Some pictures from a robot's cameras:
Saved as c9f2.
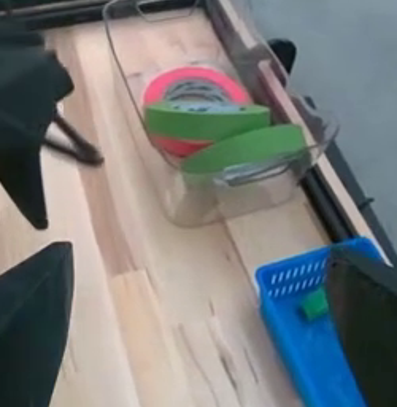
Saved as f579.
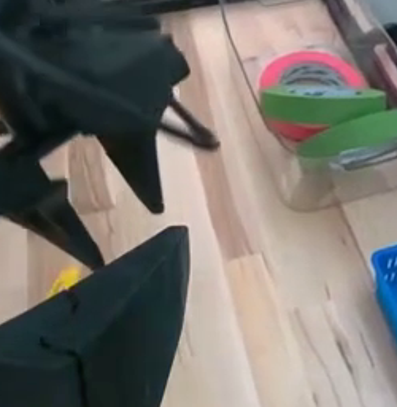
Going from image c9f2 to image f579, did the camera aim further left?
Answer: yes
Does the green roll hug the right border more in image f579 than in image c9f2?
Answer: yes
